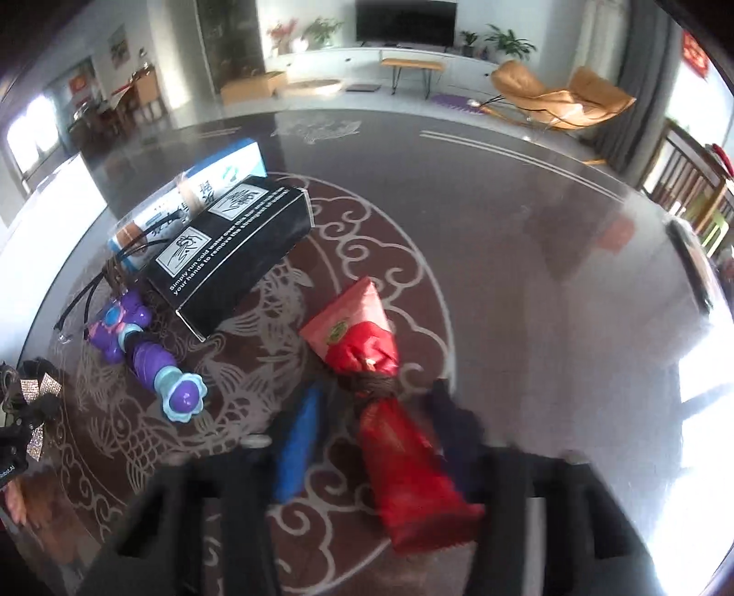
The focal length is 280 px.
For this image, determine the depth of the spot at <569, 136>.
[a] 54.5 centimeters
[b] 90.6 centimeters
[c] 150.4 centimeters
[c]
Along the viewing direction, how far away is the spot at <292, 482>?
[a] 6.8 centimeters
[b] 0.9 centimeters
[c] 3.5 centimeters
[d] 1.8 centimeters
[a]
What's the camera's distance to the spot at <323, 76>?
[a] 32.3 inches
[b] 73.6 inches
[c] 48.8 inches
[b]
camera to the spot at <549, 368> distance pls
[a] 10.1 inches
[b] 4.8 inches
[b]
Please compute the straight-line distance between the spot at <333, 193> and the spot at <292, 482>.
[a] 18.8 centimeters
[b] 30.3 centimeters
[a]
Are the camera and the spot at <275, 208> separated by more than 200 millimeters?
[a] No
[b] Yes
[a]
